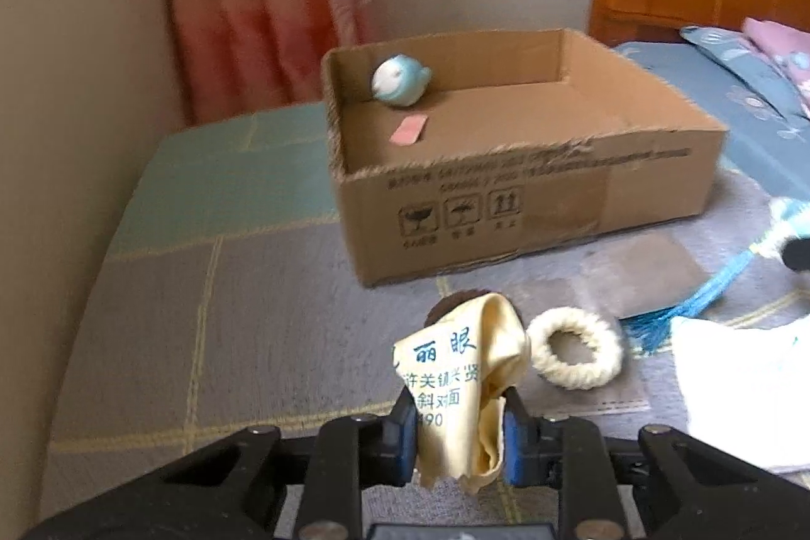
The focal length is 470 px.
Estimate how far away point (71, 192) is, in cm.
27.1
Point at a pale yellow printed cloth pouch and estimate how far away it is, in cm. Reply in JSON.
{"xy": [458, 366], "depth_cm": 12.3}
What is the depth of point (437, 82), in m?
0.438
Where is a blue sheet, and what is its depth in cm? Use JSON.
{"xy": [793, 162], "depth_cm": 64.9}
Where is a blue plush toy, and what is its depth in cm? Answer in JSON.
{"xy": [402, 80], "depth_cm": 38.4}
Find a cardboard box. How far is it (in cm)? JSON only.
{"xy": [454, 193], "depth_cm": 24.2}
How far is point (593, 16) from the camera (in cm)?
102.9
